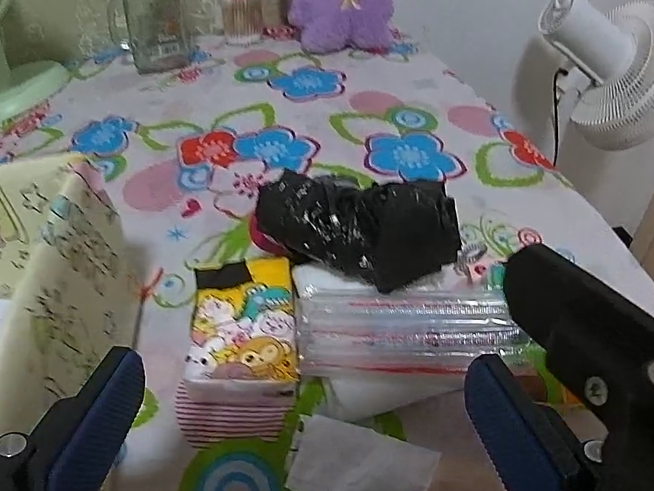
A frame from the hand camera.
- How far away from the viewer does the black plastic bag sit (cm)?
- approximately 19.9 cm
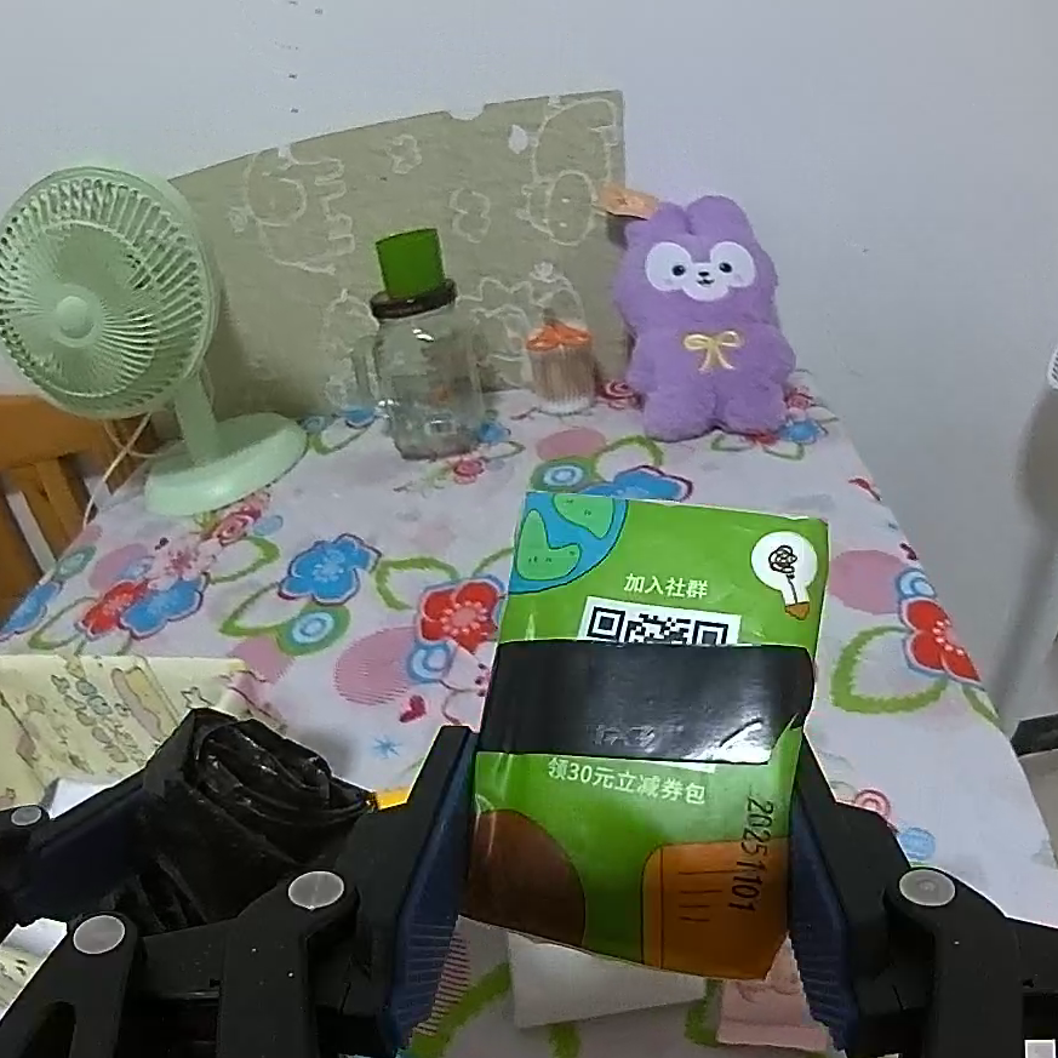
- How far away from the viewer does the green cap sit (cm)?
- approximately 54.1 cm
